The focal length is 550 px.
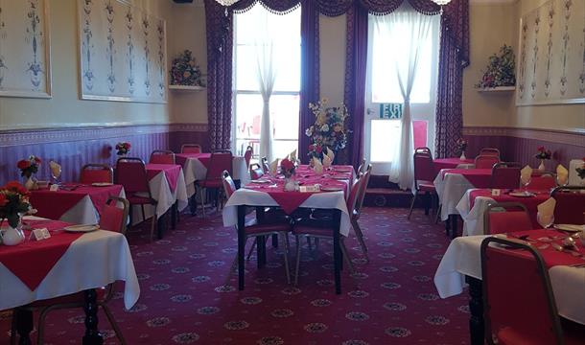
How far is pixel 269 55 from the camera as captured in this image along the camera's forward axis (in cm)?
918

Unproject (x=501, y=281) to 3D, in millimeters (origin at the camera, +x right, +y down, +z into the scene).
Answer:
(912, 476, 2416)

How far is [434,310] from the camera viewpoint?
13.9 feet

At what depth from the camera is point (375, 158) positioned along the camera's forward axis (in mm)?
9414

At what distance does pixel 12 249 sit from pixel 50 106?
3.29 metres

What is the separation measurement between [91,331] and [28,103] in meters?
3.08

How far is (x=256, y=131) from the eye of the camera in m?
9.58

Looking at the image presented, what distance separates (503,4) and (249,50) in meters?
4.16

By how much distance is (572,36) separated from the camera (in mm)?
6367

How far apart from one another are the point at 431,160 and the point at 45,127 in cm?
490

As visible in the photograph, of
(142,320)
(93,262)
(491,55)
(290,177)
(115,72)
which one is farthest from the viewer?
(491,55)

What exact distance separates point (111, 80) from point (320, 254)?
347 centimetres

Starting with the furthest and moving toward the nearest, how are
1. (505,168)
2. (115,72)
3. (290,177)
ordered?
1. (115,72)
2. (505,168)
3. (290,177)

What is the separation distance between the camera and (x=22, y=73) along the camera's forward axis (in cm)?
515

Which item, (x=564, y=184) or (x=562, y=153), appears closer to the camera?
(x=564, y=184)

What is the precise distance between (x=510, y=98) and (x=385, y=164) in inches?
88.5

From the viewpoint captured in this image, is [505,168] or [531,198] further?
[505,168]

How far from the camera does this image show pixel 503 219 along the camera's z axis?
3404mm

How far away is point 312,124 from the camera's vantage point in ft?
30.1

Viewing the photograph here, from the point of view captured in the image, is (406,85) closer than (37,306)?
No

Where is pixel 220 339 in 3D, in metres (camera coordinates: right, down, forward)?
(-0.48, 1.11, 3.67)

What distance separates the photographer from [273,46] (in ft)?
30.1

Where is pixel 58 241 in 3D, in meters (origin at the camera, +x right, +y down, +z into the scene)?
(-1.22, 0.36, 2.86)
